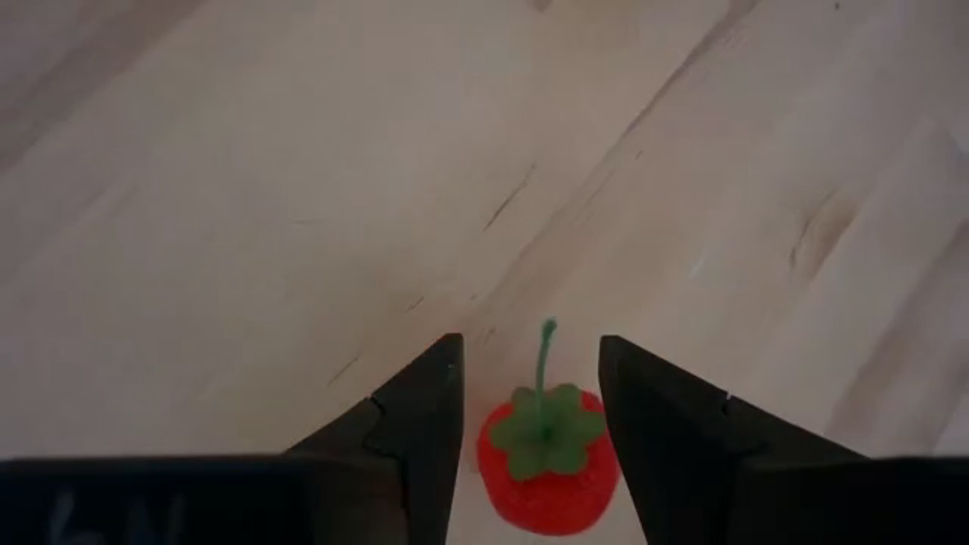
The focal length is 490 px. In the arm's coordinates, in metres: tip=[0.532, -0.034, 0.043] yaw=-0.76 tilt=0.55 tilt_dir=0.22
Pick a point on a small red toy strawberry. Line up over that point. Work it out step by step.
Small red toy strawberry: pixel (548, 460)
Spot straight below the gripper: (477, 353)
Error right in the image ~ 0.008 m
Error up in the image ~ -0.024 m
Image right, in the arm's axes = (cos(yaw), sin(yaw)) = (cos(-0.76), sin(-0.76)) = (0.725, -0.689)
Image up, in the arm's axes = (-sin(yaw), cos(yaw)) = (0.689, 0.725)
Move = error right * image right + error up * image up = 0.008 * (0.725, -0.689) + (-0.024) * (0.689, 0.725) = (-0.011, -0.023) m
Goal = tip + move = (0.532, -0.034) + (-0.011, -0.023) = (0.521, -0.057) m
Distance to move = sqrt((-0.011)**2 + (-0.023)**2) = 0.025 m
Already lined up (within 0.02 m)? 0.025 >= 0.02, so no
